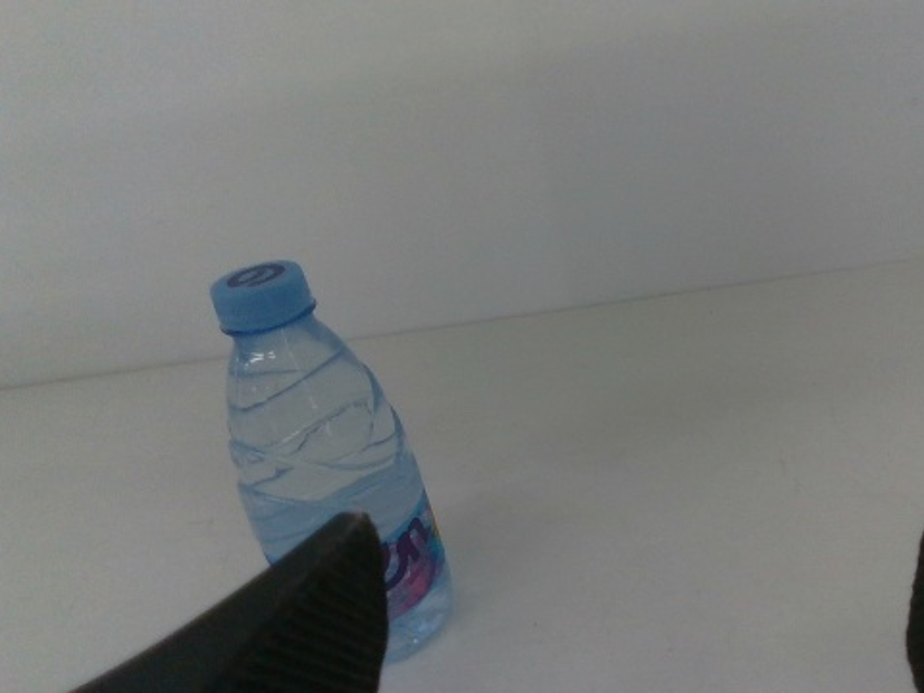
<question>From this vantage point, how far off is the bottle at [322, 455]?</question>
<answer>About 0.314m.</answer>
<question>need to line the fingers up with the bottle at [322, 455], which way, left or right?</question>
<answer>Left.</answer>
